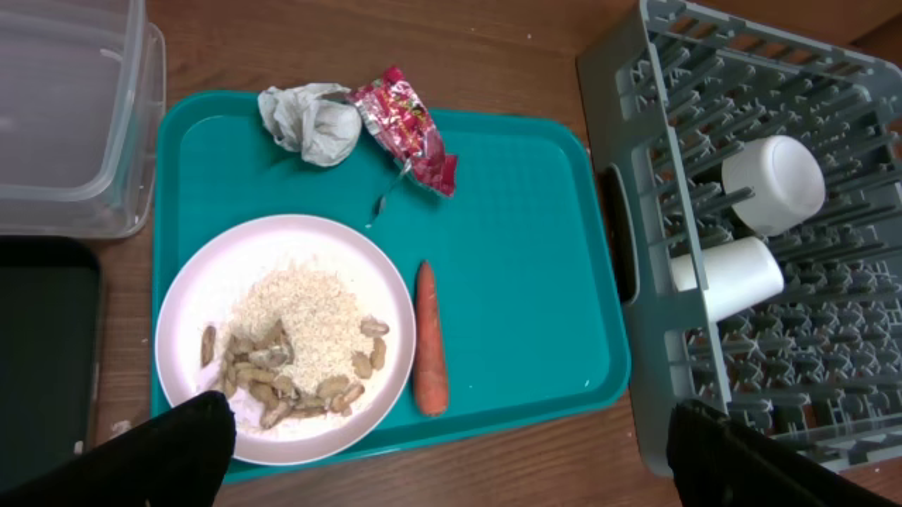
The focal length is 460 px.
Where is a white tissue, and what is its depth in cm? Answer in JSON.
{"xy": [312, 124], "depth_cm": 35.9}
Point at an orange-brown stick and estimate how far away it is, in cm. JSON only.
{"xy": [430, 372], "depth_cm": 37.2}
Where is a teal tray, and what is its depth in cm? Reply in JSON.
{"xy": [509, 238], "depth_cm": 46.1}
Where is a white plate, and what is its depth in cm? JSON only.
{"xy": [255, 247], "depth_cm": 35.8}
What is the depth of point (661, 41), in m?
0.545
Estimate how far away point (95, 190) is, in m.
0.250
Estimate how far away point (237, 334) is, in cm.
33.8
